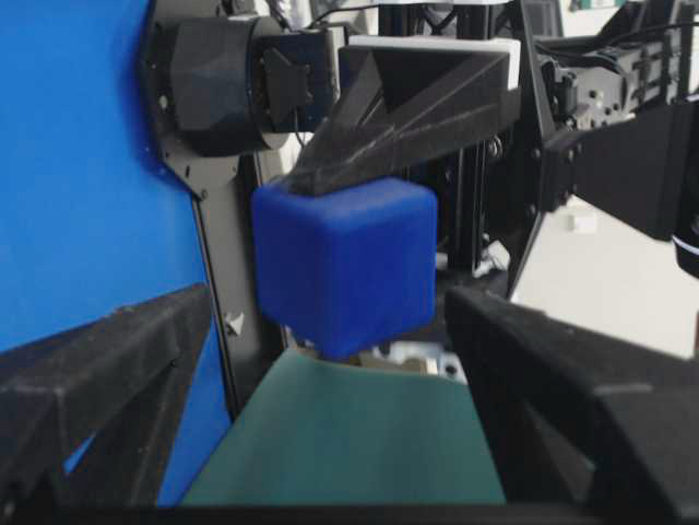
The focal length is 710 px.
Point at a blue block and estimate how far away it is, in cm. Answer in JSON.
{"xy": [345, 257], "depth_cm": 17.6}
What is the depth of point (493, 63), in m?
0.221
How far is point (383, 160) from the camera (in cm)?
19.8
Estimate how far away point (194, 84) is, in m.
0.622
